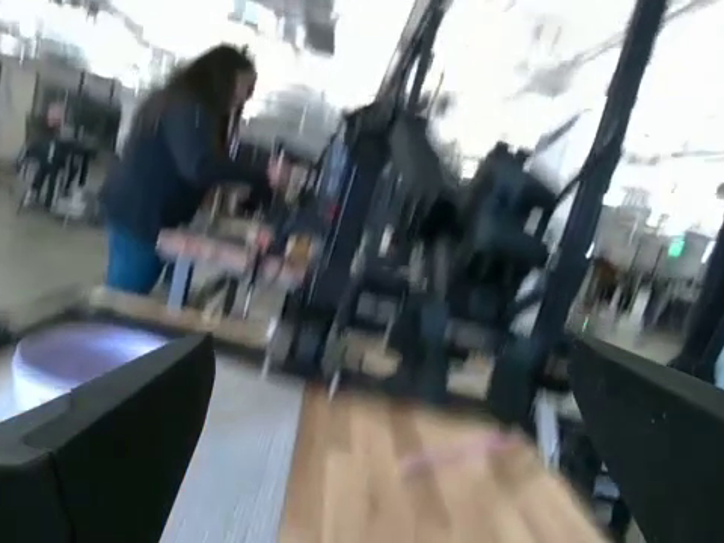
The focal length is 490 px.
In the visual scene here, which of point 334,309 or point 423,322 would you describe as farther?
point 334,309

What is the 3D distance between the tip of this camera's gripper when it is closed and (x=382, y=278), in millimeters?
260

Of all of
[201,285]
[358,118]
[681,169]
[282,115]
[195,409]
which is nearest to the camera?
[195,409]

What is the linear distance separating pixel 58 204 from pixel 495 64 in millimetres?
4203

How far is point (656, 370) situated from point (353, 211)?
0.631 m

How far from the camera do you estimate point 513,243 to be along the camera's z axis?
0.357 metres

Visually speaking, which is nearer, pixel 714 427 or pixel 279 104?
pixel 714 427

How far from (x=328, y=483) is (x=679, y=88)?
13.090ft

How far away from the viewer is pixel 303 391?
725 millimetres

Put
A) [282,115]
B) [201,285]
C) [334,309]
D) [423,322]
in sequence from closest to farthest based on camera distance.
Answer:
[423,322], [334,309], [201,285], [282,115]

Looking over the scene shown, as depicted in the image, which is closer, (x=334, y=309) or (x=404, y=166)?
(x=404, y=166)

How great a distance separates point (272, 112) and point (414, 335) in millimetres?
3997

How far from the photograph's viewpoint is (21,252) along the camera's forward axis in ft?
12.755

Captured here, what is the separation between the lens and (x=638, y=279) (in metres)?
3.649

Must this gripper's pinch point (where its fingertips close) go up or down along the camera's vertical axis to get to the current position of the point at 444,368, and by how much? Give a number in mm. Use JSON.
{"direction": "down", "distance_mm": 50}

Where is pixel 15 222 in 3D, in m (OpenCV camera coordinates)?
(-3.424, -0.485, 4.759)

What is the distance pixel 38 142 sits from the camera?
4577 mm

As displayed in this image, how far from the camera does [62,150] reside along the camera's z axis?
4.605 meters

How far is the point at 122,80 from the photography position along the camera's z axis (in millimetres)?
4419

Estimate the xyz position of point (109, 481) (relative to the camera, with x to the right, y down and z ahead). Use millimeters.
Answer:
(-36, 30, 68)

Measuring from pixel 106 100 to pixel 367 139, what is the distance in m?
4.710

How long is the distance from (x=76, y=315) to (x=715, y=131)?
4.098 metres

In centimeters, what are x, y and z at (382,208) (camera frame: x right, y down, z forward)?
(2.9, -9.0, 71.0)

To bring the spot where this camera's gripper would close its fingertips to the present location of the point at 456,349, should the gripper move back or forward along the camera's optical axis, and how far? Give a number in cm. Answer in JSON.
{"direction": "forward", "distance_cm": 25.6}

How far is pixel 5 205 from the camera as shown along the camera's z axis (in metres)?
4.897

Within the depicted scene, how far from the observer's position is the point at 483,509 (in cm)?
53.7

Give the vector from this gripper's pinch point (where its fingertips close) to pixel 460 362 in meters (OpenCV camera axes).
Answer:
(0.066, 0.050, 0.264)
